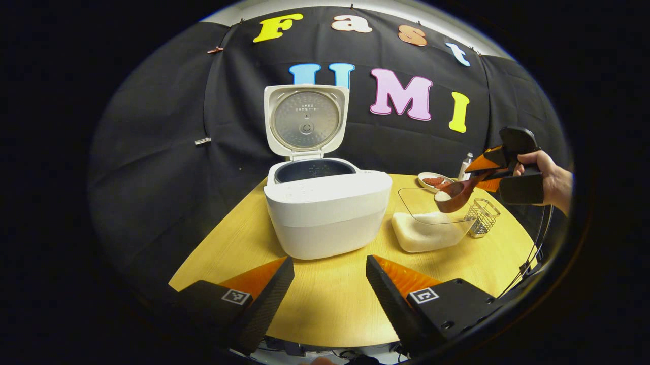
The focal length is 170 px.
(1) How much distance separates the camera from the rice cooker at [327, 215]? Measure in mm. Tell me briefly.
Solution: Approximately 233 mm.
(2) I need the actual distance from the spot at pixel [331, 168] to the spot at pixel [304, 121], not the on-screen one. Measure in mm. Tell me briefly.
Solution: Close to 175 mm.
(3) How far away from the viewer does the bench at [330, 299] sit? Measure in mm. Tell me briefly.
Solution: Looks like 223 mm.
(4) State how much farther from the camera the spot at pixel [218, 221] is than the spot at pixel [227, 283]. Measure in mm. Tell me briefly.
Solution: I'd say 743 mm.
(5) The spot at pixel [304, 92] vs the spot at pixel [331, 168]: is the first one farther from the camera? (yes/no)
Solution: no
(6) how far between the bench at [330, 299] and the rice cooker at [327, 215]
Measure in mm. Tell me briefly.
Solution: Just about 181 mm.
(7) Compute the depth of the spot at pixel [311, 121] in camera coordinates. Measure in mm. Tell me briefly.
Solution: Close to 431 mm.
